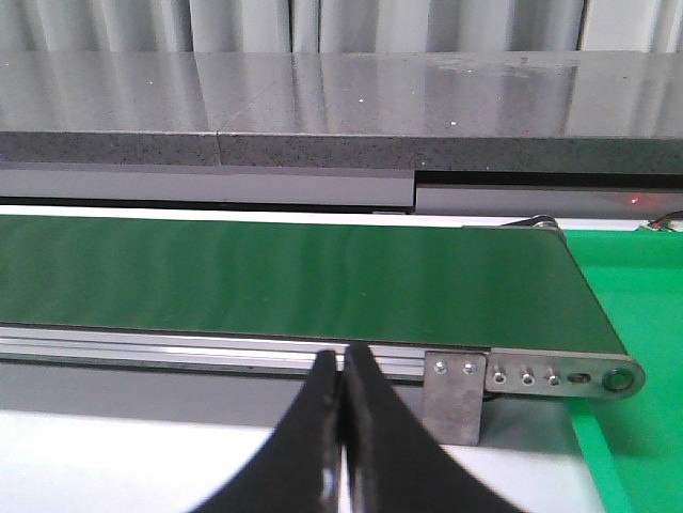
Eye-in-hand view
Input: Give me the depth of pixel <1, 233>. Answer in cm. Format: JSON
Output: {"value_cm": 42.5}
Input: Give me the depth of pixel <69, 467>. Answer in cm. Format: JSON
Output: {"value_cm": 30.7}
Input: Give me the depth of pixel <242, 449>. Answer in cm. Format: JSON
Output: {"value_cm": 31.6}
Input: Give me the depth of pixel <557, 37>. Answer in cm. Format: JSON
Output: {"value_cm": 103.0}
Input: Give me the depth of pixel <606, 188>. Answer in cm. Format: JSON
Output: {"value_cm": 56.0}
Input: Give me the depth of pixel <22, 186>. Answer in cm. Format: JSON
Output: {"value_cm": 64.6}
